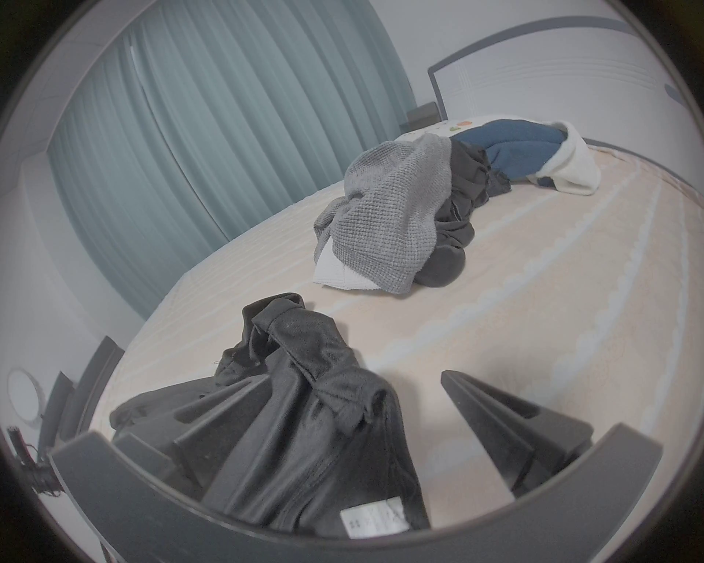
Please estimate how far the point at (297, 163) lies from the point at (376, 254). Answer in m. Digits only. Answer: 1.300
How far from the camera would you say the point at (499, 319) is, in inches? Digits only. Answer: 4.5
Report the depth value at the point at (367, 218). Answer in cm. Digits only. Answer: 14.4
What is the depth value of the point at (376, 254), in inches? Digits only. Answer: 5.8
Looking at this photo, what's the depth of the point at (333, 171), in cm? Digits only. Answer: 119.8
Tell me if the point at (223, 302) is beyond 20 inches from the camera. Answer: No
